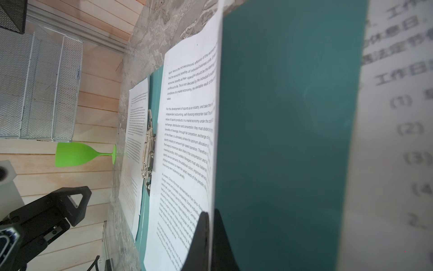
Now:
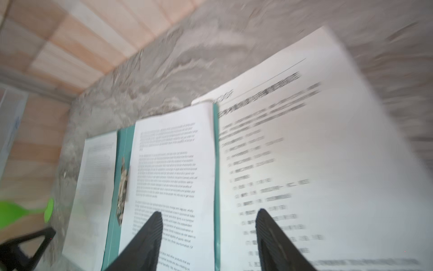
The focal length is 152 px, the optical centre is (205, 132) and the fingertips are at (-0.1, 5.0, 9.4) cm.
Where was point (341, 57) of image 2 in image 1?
out of view
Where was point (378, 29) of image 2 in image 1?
out of view
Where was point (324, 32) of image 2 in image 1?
out of view
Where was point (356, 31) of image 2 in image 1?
out of view
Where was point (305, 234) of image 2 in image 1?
out of view
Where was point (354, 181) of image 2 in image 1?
out of view
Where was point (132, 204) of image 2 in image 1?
[159, 177]
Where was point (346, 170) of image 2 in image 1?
out of view
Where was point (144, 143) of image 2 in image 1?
[171, 87]
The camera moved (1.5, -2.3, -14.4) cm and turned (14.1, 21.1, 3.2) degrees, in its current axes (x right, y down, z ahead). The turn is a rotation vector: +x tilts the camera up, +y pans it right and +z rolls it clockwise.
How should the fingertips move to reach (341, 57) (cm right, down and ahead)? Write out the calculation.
In image 1: out of view, so can't triangulate
Depth ~ 17.3 cm
Right of the camera ~ 15.6 cm
Down from the camera ~ -8.1 cm
From the fingertips = (right, down, depth) - fingertips = (15.6, -8.1, 17.3) - (-0.1, 5.0, 9.4) = (15.7, -13.1, 7.9) cm
If I closed now, would that point be between the fingertips? no
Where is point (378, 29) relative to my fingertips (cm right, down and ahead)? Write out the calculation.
In image 1: out of view, so can't triangulate
Depth ~ 16.2 cm
Right of the camera ~ 18.5 cm
Down from the camera ~ -10.4 cm
From the fingertips = (right, down, depth) - fingertips = (18.5, -10.4, 16.2) - (-0.1, 5.0, 9.4) = (18.6, -15.4, 6.8) cm
If I closed now, would that point be between the fingertips? no
